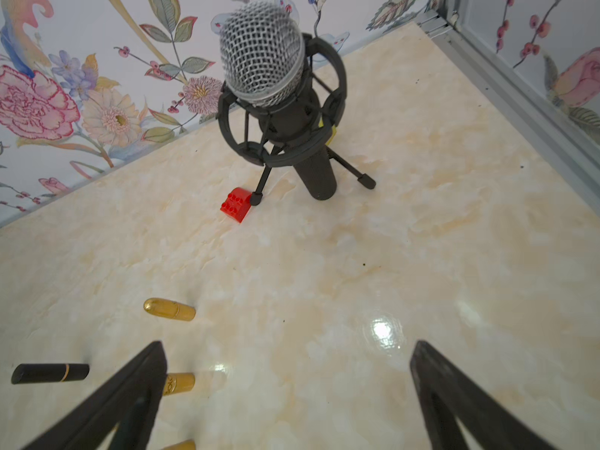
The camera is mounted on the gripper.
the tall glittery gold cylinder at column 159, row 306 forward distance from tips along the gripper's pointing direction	0.147 m
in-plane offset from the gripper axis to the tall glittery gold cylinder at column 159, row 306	left by 0.146 m; down by 0.124 m
